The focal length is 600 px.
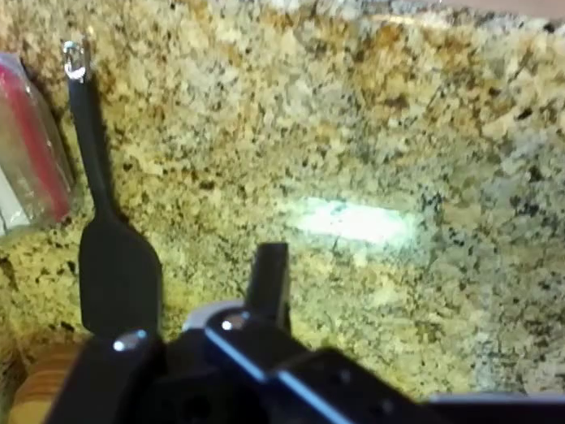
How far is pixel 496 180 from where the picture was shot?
475 mm

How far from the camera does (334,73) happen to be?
465mm

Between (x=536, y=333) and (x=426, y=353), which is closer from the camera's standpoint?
(x=536, y=333)

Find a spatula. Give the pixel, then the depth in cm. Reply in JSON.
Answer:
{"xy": [120, 273], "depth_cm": 65.3}

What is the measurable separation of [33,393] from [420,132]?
0.54 meters

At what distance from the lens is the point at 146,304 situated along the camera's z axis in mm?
666

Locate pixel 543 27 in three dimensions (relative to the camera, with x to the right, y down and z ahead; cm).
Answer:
(18.3, -13.0, 40.4)

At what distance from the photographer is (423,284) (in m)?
0.56

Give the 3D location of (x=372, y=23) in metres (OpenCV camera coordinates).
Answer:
(0.066, -0.139, 0.435)

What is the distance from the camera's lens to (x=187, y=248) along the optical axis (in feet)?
2.03

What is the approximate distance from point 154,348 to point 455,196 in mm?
423

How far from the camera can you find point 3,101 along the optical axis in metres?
0.53

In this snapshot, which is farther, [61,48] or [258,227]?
[258,227]

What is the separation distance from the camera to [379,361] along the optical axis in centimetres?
63.3

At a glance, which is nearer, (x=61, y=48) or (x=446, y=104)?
(x=446, y=104)

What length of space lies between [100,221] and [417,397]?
386mm

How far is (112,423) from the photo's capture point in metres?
0.09

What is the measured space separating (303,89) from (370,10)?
0.08 metres
